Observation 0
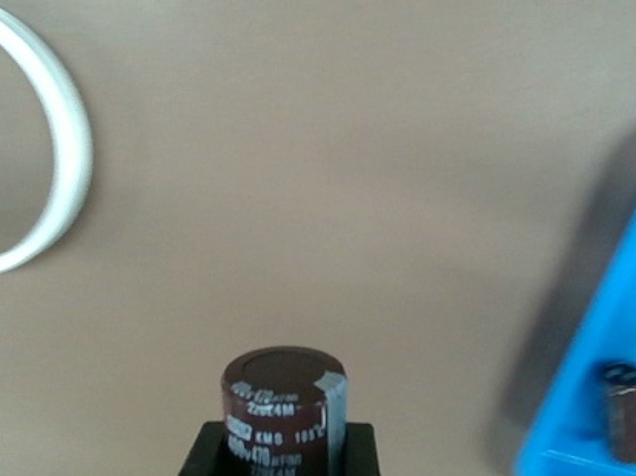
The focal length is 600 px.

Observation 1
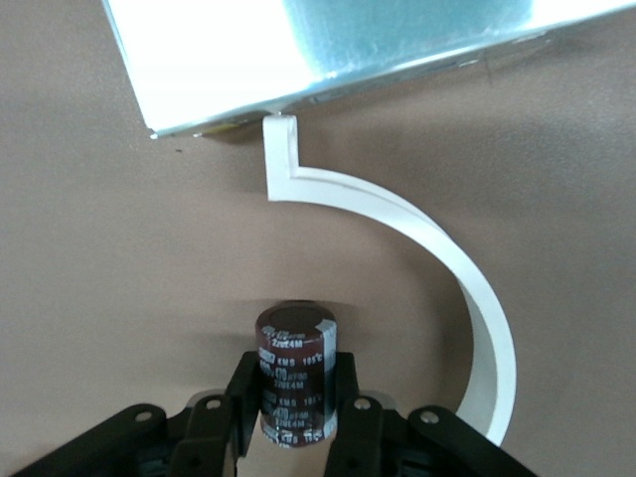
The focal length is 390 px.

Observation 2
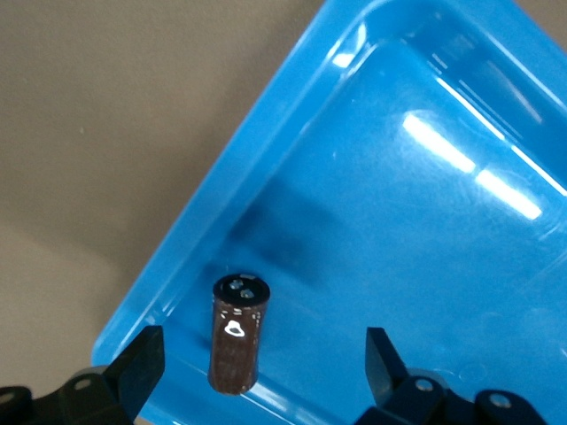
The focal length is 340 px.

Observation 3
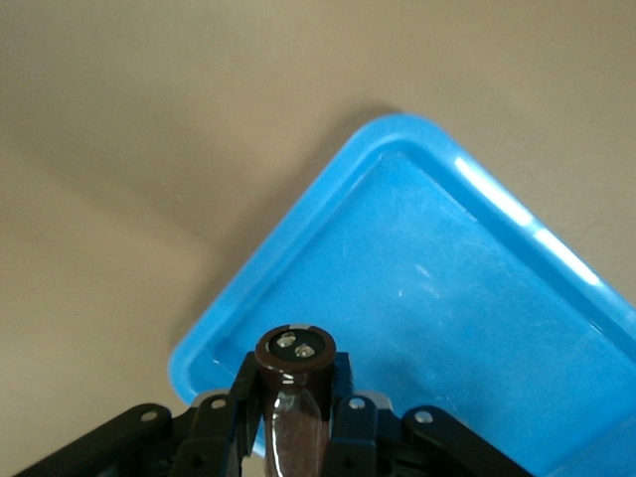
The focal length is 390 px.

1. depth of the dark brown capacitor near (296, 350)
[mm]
139 mm
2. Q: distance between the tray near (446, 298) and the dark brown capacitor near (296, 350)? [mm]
170 mm
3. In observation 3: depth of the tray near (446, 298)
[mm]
277 mm
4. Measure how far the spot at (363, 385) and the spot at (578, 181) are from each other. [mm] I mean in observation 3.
212 mm
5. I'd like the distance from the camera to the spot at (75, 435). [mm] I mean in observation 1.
184 mm
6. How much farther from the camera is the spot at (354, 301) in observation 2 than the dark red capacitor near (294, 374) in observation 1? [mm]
60 mm
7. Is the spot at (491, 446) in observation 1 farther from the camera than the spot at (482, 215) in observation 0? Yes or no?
no
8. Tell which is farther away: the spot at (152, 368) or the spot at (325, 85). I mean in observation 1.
the spot at (152, 368)
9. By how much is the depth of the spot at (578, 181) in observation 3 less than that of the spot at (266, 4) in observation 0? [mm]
81 mm
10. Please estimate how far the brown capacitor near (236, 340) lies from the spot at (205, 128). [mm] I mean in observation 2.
105 mm
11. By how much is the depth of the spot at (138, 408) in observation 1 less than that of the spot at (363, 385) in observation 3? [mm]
194 mm
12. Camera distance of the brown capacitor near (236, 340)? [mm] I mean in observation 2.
171 mm
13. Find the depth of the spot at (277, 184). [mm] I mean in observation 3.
263 mm
